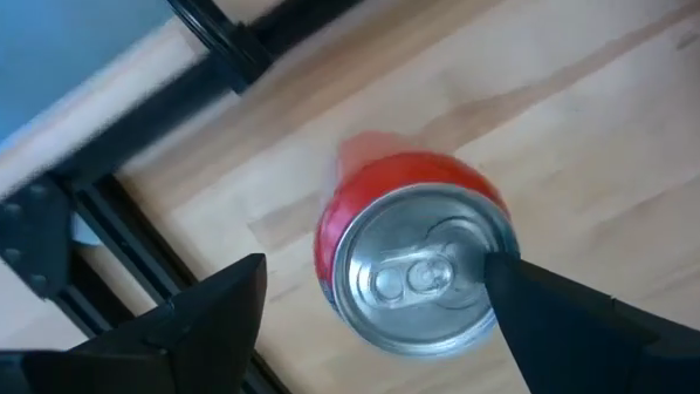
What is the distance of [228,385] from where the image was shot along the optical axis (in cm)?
7.9

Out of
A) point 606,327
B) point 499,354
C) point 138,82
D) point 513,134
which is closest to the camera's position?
point 606,327

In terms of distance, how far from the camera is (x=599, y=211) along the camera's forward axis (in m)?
0.23

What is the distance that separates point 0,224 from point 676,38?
1.248 ft

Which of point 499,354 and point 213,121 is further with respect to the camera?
point 499,354

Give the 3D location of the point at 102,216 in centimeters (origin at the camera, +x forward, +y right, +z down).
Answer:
(21.3, -14.1, 1.1)

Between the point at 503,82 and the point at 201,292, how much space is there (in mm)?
190

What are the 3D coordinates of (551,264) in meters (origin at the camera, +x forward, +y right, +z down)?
(0.240, 0.128, 0.043)

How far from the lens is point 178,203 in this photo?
22.7 centimetres

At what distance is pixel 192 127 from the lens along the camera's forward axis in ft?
0.70

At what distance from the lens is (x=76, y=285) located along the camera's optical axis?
8.91 inches

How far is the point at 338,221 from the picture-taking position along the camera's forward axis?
106 millimetres

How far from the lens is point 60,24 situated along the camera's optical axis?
19.5 centimetres

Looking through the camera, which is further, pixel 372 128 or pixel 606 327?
pixel 372 128

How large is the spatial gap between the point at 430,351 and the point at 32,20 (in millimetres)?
248

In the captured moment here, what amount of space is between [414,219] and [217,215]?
0.16m

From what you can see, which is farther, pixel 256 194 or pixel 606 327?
pixel 256 194

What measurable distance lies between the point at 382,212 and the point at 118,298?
0.22m

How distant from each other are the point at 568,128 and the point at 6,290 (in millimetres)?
357

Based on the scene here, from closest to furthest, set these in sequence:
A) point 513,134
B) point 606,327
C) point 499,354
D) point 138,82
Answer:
1. point 606,327
2. point 138,82
3. point 513,134
4. point 499,354

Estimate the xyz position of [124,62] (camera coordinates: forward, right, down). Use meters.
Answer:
(0.192, -0.115, -0.068)

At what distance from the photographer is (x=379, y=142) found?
0.22m

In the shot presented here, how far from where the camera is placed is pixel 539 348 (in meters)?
0.08
